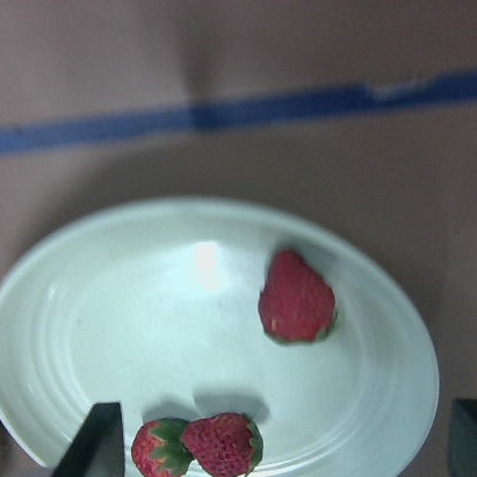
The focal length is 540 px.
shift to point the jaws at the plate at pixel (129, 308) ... left by 6.2 cm, up by 1.1 cm
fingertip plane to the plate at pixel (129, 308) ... 7.2 cm
